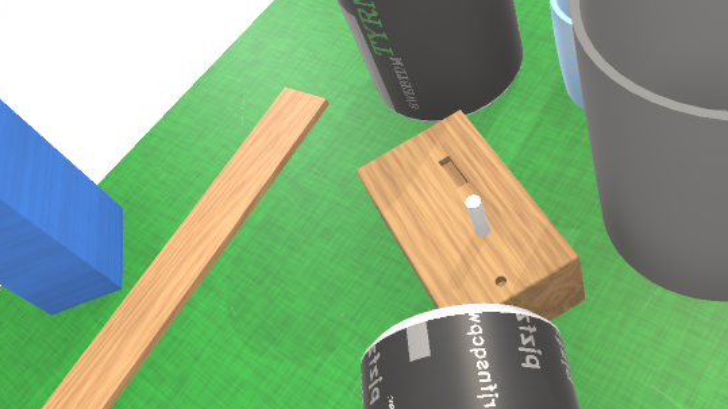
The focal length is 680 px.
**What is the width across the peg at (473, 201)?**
0.5 cm

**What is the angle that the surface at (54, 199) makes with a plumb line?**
0 degrees

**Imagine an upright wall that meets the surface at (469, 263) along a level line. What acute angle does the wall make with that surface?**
90 degrees

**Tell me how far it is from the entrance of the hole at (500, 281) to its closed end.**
0.4 cm

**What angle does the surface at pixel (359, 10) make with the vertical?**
0 degrees

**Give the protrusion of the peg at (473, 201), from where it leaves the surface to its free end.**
1.9 cm

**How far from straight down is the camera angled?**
39 degrees

